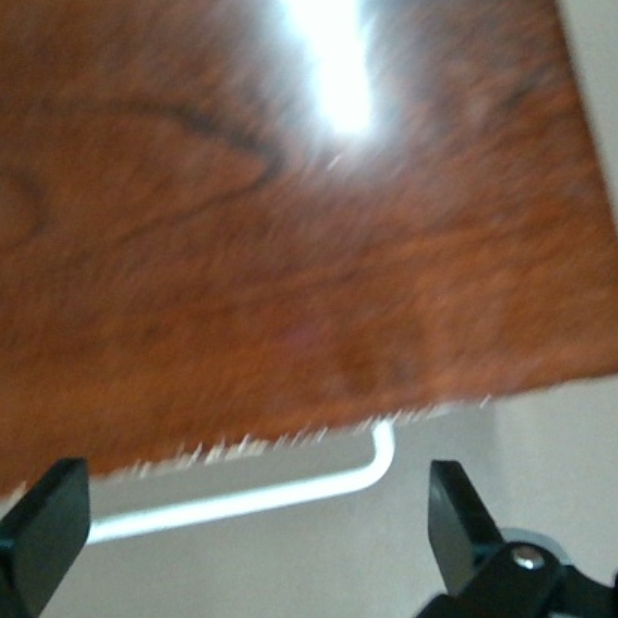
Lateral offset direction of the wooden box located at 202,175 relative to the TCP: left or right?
Left.

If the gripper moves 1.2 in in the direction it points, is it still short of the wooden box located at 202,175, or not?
Yes.

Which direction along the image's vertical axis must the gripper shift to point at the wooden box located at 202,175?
Up.

